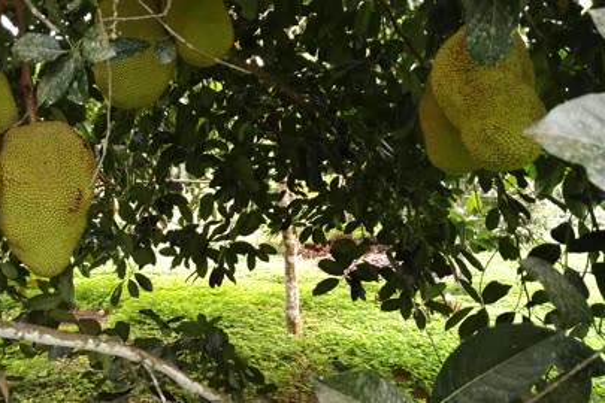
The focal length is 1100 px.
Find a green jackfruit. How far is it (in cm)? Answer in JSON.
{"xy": [44, 194], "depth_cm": 262.1}
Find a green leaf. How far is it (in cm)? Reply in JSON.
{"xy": [559, 291], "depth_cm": 184.1}
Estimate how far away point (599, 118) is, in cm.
149.6
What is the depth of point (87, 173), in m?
2.712
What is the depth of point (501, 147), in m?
2.462
